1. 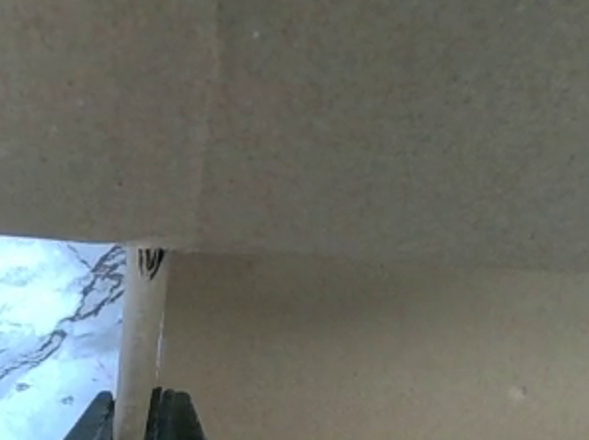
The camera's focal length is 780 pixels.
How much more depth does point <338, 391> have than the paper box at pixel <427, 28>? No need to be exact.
12 cm

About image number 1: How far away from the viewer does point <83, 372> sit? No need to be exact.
17 cm

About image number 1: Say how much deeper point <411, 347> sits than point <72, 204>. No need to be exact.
11 cm

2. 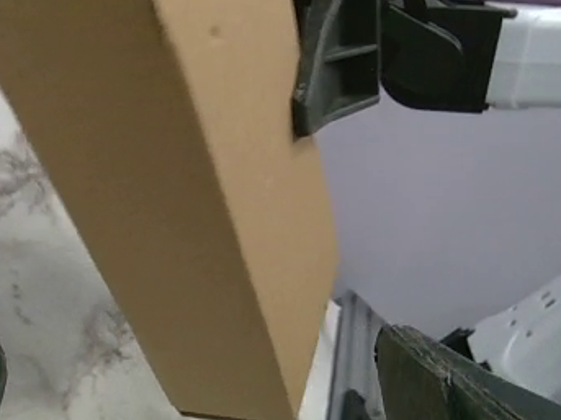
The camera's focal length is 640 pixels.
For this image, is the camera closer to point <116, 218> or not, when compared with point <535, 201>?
yep

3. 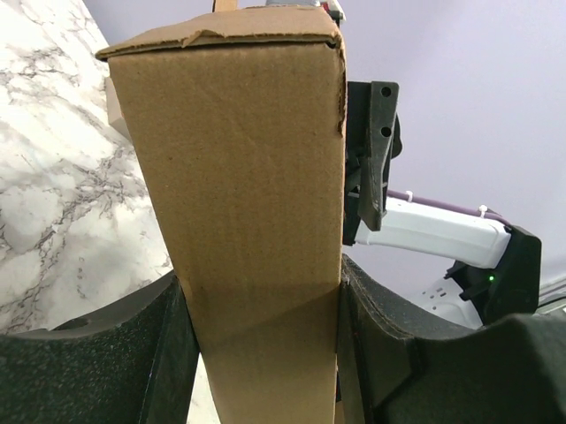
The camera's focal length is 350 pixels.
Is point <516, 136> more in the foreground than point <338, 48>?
nope

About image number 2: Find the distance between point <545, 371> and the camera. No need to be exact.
46 cm

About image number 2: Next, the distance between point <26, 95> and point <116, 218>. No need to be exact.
4 cm

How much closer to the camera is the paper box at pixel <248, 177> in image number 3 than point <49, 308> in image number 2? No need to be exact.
31 cm

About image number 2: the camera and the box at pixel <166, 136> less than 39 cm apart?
yep

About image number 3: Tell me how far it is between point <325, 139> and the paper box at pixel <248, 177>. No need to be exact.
2 cm

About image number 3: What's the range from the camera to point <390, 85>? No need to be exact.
26 cm

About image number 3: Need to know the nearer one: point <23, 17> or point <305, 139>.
point <305, 139>

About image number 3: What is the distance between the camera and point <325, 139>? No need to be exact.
8 cm

